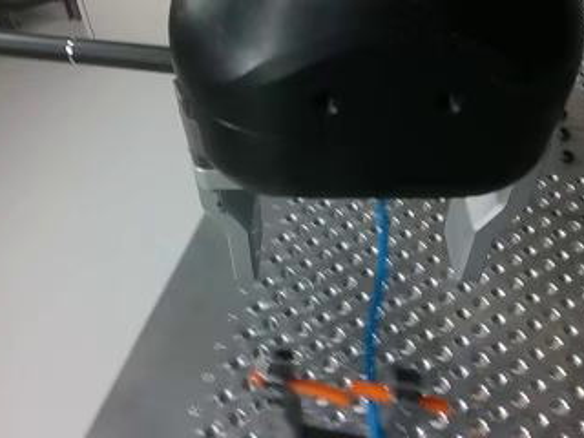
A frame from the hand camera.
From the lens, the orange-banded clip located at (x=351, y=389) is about 28.1 cm away.
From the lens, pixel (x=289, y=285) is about 33.2 cm away.
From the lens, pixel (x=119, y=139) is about 164.3 cm away.
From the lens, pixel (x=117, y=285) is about 128.4 cm away.
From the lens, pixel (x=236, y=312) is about 32.7 cm away.
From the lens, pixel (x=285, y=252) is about 35.1 cm away.
